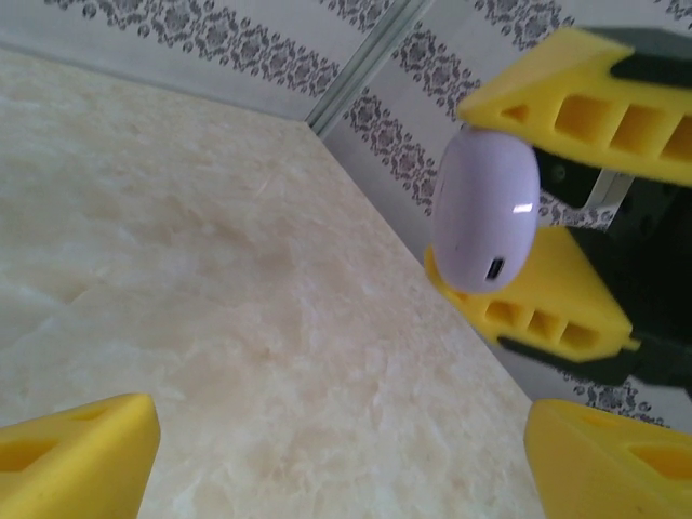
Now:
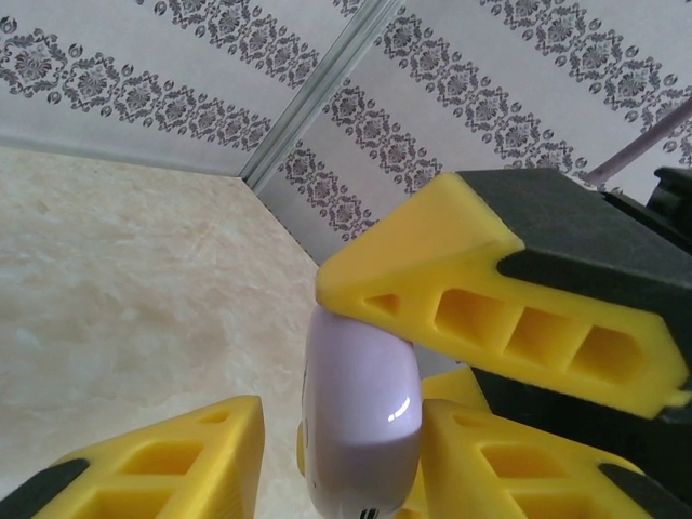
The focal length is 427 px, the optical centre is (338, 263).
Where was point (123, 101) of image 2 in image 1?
[203, 37]
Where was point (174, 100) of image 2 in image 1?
[249, 38]
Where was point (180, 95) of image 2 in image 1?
[254, 34]
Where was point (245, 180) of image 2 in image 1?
[311, 125]
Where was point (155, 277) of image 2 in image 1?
[230, 201]
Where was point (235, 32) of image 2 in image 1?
out of view
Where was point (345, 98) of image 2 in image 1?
[415, 43]
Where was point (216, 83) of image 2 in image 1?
[289, 23]
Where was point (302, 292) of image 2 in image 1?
[362, 233]
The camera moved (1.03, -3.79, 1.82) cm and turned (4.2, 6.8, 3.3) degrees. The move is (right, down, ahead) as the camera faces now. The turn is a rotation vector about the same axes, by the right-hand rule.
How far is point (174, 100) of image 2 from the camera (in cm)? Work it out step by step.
Same point in image 1: (249, 38)
Lens distortion: small
Without the rotation = (249, 38) rotated by (-4.2, -6.8, -3.3) degrees = (187, 77)
Parallax in y = 77 - 100 = -23 px
Pixels from centre = 77 - 263 = -186 px
Depth = (focal length * move down - pixels from centre * move ahead) / parallax = (427 * (-3.79) - (-186) * 1.82) / (-23) = (-1618.33 - (-338.52)) / (-23) = -1279.81 / (-23) = 55.6 cm
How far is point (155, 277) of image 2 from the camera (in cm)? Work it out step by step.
Same point in image 1: (230, 201)
Lens distortion: small
Without the rotation = (230, 201) rotated by (-4.2, -6.8, -3.3) degrees = (173, 239)
Parallax in y = 239 - 277 = -38 px
Pixels from centre = 239 - 263 = -24 px
Depth = (focal length * move down - pixels from centre * move ahead) / parallax = (427 * (-3.79) - (-24) * 1.82) / (-38) = (-1618.33 - (-43.68)) / (-38) = -1574.65 / (-38) = 41.4 cm
